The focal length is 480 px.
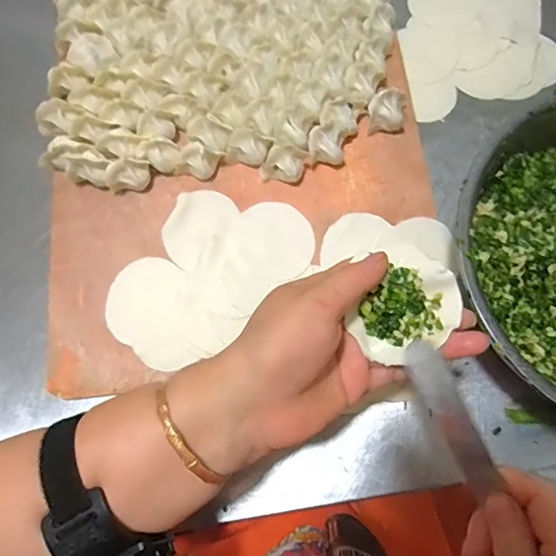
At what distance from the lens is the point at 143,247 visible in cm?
44.9

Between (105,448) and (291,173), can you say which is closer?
(105,448)

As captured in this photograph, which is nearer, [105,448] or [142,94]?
[105,448]

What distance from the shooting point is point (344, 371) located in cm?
29.2

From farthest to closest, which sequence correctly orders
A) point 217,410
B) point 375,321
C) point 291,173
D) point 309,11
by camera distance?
point 309,11, point 291,173, point 375,321, point 217,410

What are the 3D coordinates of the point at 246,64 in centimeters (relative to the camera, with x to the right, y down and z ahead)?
(-3.0, -20.0, 46.1)

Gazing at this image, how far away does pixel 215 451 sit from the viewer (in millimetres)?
254

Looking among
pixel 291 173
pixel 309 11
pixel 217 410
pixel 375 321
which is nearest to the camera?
pixel 217 410

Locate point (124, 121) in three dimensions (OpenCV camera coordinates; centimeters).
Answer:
(-14.8, -15.2, 47.9)

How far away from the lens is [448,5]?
52.6 centimetres

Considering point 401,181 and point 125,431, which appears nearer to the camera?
point 125,431

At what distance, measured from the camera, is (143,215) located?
463mm

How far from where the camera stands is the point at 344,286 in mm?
267

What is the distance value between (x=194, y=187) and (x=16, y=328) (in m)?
0.204

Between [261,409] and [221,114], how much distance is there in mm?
310

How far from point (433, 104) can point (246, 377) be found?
37.3 cm

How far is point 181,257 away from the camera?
0.438 metres

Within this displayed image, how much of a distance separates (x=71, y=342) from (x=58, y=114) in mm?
217

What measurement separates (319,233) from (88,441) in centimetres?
26.1

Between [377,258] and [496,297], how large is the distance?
5.60 inches

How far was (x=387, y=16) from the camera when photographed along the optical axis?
48.7cm

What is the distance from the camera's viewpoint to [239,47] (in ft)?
1.599

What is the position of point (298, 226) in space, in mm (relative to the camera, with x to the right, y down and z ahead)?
(19, -47, 442)
